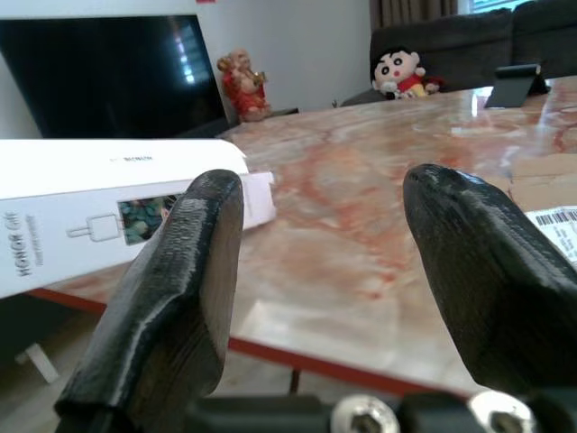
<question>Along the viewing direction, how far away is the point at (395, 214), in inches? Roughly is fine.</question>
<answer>15 in</answer>
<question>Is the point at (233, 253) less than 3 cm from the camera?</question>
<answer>no</answer>
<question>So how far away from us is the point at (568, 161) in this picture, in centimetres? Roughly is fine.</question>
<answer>36 cm</answer>
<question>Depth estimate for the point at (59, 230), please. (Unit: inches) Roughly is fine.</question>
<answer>9 in</answer>
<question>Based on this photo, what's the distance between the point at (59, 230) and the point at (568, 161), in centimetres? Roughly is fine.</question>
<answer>45 cm</answer>
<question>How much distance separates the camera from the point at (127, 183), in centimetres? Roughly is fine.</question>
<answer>27 cm</answer>
